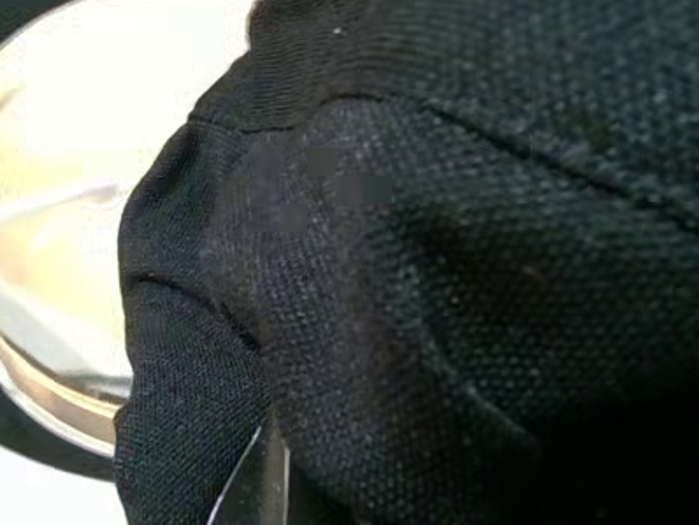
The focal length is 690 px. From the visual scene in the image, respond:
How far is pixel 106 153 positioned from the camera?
34.7 cm

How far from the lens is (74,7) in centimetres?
31.2

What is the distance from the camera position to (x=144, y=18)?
0.322 meters

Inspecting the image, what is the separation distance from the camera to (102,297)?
1.232 ft

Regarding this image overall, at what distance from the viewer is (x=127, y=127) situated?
34.4 cm

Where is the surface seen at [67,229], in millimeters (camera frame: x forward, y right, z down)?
(359, -151, -18)

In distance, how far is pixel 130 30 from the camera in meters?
0.323

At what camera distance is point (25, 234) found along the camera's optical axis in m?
0.355

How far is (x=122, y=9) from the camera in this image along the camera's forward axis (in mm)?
318

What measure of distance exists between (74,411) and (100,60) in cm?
19.8

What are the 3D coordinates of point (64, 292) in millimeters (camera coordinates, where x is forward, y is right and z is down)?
(372, -159, 16)

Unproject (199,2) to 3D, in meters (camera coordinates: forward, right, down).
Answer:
(0.324, -0.071, -0.122)

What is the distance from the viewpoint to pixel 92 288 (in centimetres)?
37.3
